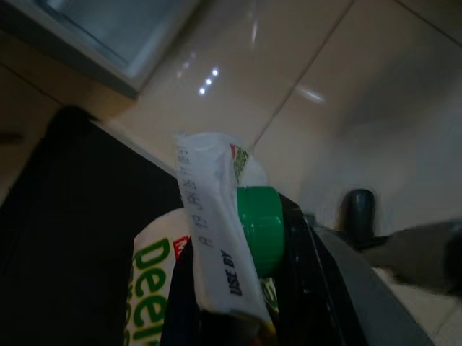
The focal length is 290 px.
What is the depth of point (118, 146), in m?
0.589
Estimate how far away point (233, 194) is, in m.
0.079
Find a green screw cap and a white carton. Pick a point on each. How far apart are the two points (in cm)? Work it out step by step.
Green screw cap: at (262, 226), depth: about 7.5 cm
White carton: at (213, 237), depth: about 6.7 cm
Difference in the image plane: about 1.2 cm
Depth difference = 7.5 - 6.7 = 0.8 cm
Total distance = sqrt(difference in the image plane^2 + depth difference^2) = sqrt(1.2^2 + 0.8^2) = 1.4 cm
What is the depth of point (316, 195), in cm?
61.7
